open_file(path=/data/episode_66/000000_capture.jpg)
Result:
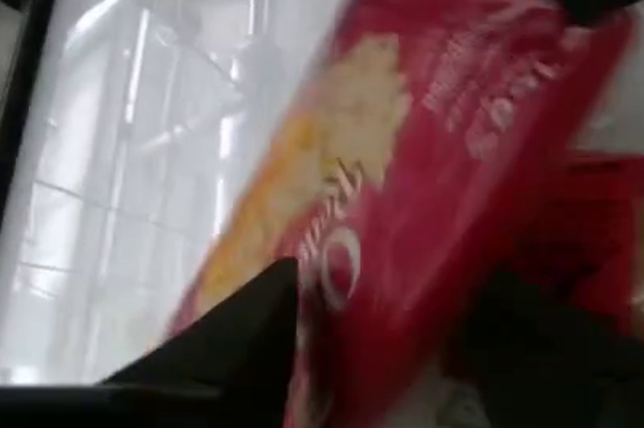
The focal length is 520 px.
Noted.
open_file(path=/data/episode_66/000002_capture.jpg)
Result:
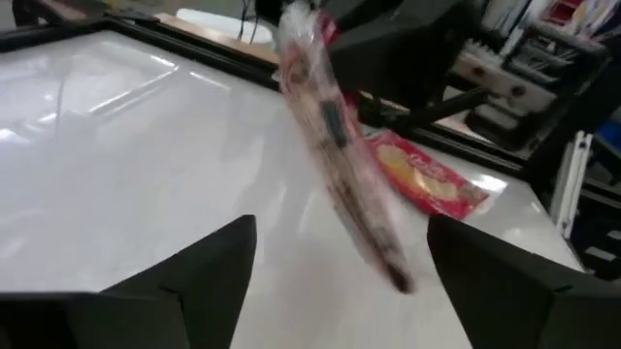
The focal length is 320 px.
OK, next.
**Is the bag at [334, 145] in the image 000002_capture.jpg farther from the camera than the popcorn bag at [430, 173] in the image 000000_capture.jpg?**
yes

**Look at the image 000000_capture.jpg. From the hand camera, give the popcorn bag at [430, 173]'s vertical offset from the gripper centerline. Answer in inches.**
up 1.2

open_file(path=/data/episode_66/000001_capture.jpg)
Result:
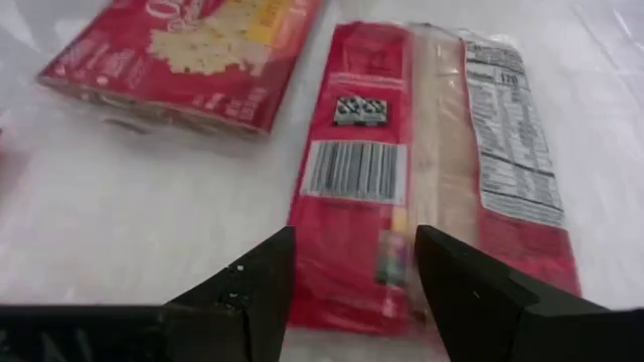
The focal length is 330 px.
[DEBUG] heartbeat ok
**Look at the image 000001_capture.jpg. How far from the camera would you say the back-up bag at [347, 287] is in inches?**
3.9

